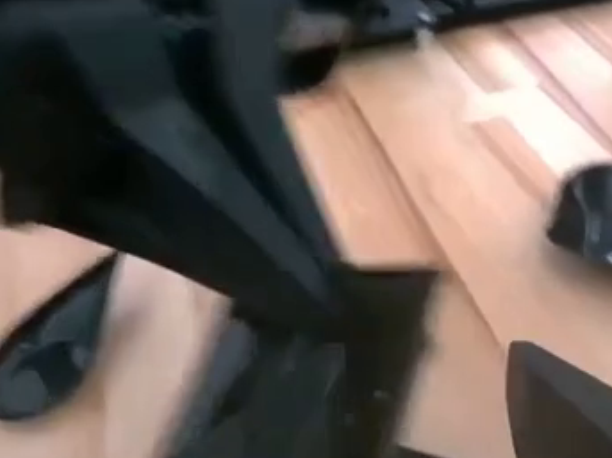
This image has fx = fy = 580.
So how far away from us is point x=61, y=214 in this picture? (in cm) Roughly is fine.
14cm
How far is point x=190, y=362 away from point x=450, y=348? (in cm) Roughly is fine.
13cm
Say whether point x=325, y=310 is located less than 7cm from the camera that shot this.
No
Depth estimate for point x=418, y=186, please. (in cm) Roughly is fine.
36cm
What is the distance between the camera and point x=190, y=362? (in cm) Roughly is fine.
28cm
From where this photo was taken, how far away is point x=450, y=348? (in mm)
270mm
